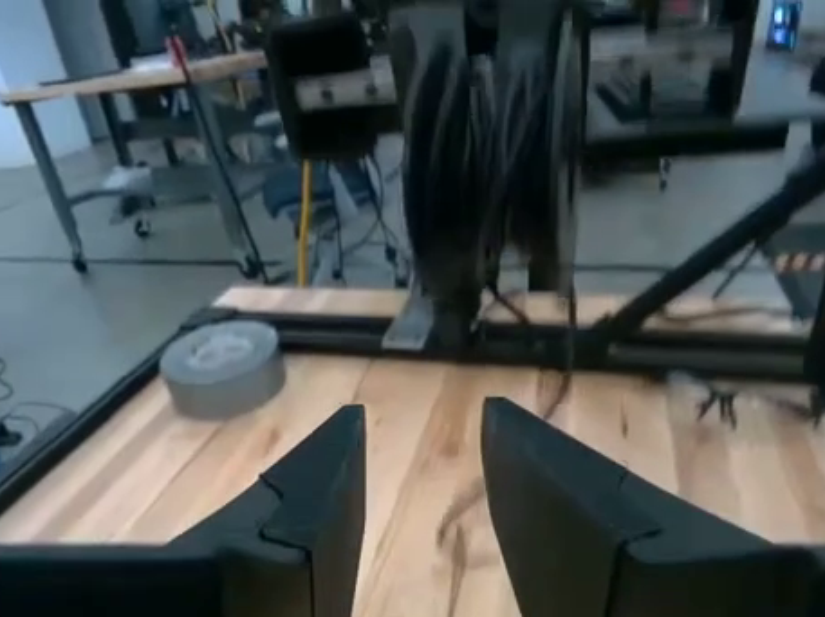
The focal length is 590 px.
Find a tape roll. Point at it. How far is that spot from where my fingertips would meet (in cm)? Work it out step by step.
Where the fingertips would meet: pixel (429, 432), depth ≈ 11.0 cm
Tape roll: pixel (222, 368), depth ≈ 66.2 cm
Ahead = object depth − fingertip depth = 66.2 − 11.0 = 55.2 cm
Right of the fingertips ≈ -18.2 cm
Down from the fingertips ≈ 2.5 cm
Straight-line distance = √(ahead² + right² + down²) = √(55.2² + (-18.2)² + 2.5²) = 58.2 cm
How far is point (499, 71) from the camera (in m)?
0.20
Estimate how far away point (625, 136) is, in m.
0.92
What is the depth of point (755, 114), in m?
0.87
